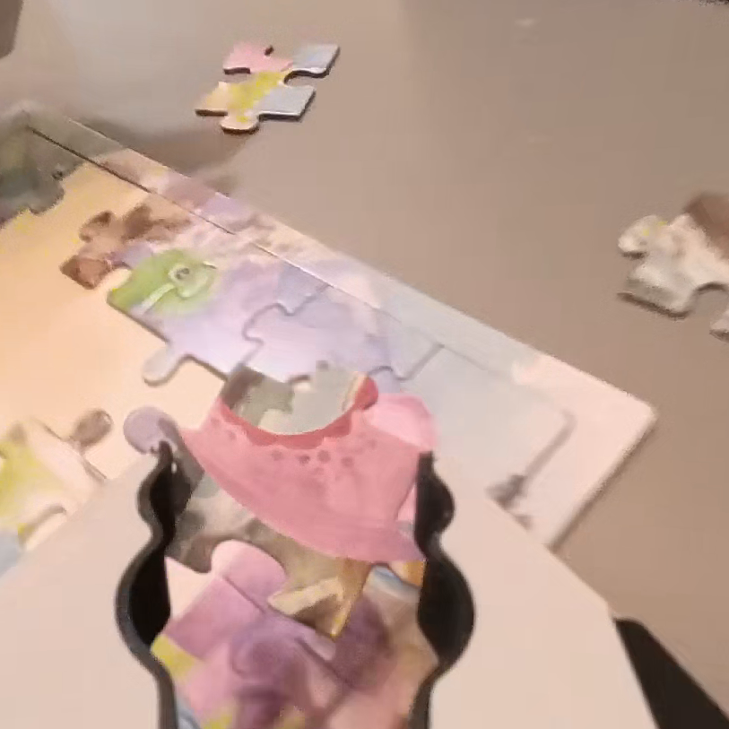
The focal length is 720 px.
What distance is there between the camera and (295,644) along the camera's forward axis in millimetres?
167

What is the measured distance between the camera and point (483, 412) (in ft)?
0.675

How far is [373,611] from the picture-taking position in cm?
17.0

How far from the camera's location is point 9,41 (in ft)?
0.942

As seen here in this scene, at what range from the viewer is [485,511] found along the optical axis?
0.113 metres

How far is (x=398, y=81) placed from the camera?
0.311 meters
